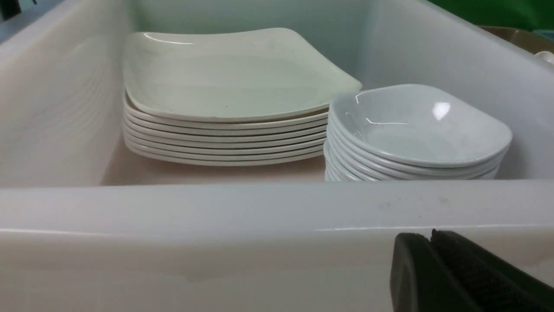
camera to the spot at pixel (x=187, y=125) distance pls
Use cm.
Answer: 34.9
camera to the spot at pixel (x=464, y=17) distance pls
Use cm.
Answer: 62.1
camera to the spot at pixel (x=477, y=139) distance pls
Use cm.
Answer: 31.9
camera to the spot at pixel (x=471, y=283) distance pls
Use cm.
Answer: 9.3
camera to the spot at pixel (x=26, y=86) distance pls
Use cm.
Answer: 26.5
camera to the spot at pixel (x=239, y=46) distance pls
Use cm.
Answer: 54.5
